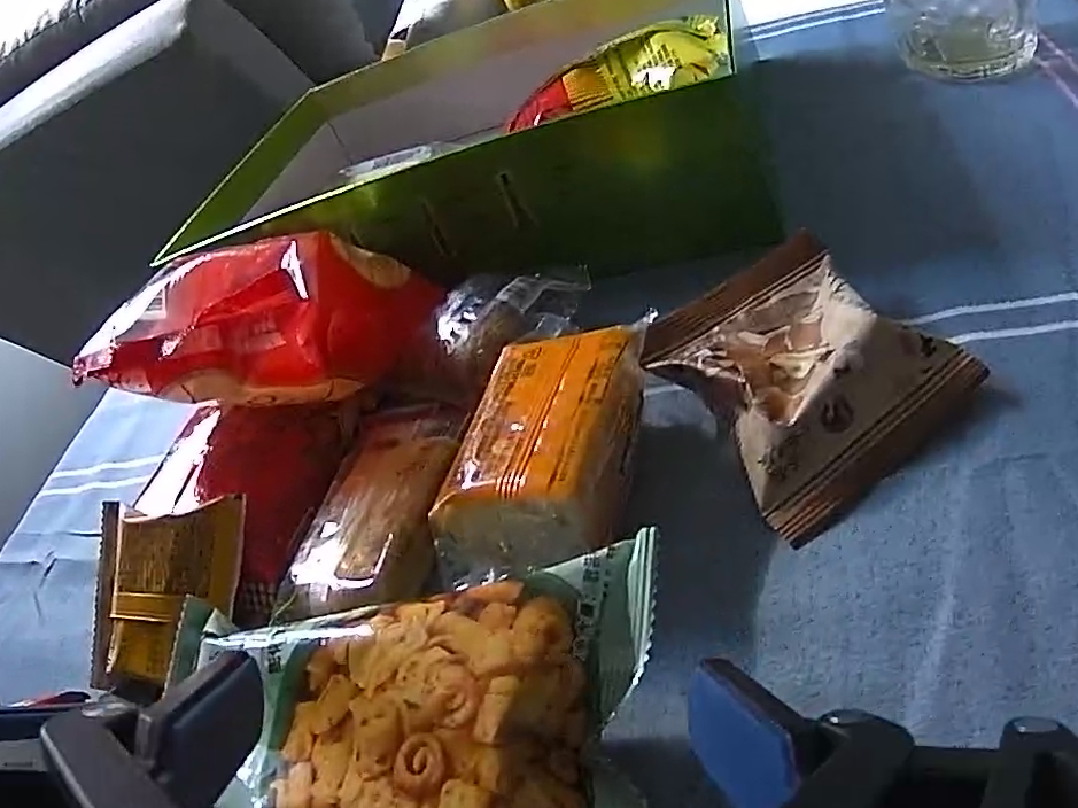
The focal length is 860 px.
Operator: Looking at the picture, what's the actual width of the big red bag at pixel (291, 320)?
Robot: About 2.2 in.
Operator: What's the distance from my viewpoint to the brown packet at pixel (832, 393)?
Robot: About 8.1 in.
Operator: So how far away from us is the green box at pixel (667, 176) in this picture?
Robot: About 11.1 in.
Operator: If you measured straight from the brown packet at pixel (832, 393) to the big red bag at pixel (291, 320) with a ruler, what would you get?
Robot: About 6.4 in.
